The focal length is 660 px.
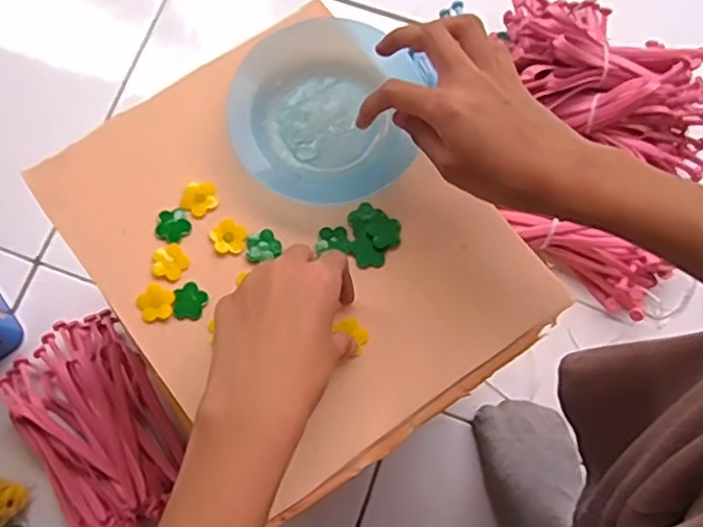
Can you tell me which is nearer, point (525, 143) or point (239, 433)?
point (239, 433)

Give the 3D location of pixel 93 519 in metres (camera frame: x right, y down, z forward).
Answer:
(-0.232, 0.229, 0.579)

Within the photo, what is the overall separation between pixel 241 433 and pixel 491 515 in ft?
1.348

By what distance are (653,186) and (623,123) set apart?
1.147 feet

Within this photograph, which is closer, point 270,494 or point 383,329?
point 270,494

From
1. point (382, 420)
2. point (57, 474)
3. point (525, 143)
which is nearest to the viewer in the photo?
point (525, 143)

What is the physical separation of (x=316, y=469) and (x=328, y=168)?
19.1 centimetres

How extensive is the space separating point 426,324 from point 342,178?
0.107 metres

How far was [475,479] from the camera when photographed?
628 mm

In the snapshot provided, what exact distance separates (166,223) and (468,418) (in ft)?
1.183

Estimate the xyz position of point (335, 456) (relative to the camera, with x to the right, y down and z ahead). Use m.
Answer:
(-0.010, 0.116, 0.396)

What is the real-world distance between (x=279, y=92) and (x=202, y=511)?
0.926 feet

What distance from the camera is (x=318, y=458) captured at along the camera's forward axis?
0.394 meters

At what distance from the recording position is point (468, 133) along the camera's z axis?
35.1 cm

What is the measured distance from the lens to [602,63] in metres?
0.639

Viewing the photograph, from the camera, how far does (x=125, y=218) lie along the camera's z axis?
42.8 cm

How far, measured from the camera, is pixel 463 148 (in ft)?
1.159

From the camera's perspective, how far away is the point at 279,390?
0.300 meters

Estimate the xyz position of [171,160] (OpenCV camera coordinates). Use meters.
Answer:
(-0.123, -0.070, 0.444)

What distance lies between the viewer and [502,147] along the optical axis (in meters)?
0.346

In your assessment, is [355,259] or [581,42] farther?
[581,42]

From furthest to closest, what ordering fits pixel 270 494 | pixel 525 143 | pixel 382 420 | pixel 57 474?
1. pixel 57 474
2. pixel 382 420
3. pixel 525 143
4. pixel 270 494

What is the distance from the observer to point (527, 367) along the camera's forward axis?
0.652 m
